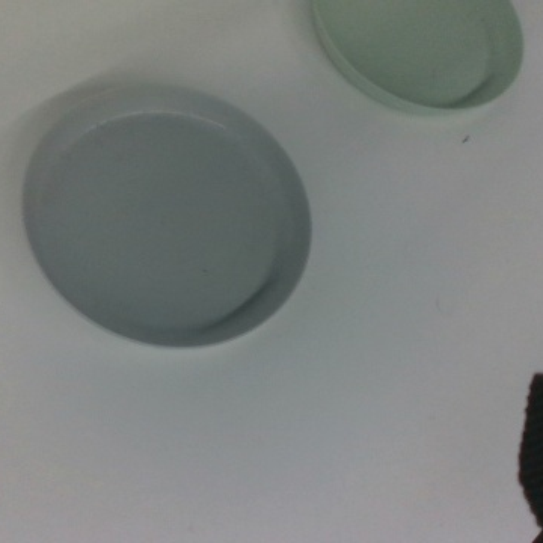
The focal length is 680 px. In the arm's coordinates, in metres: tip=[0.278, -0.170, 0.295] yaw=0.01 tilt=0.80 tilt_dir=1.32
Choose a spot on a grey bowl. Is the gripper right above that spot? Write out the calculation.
Grey bowl: pixel (166, 214)
Going straight down, the gripper lands at: (110, 520)
Offset right in the image ≈ 0.030 m
Offset up in the image ≈ 0.188 m
Image right, in the arm's axes = (cos(yaw), sin(yaw)) = (cos(0.01), sin(0.01)) = (1.000, 0.010)
Image up, in the arm's axes = (-sin(yaw), cos(yaw)) = (-0.010, 1.000)
Move = offset right × image right + offset up × image up = 0.030 × (1.000, 0.010) + 0.188 × (-0.010, 1.000) = (0.028, 0.188) m
Goal = tip + move = (0.278, -0.170) + (0.028, 0.188) = (0.306, 0.018) m
Length of the move = √(0.028² + 0.188²) = 0.190 m
Lined up (within 0.02 m)? 0.190 ≥ 0.02, so no
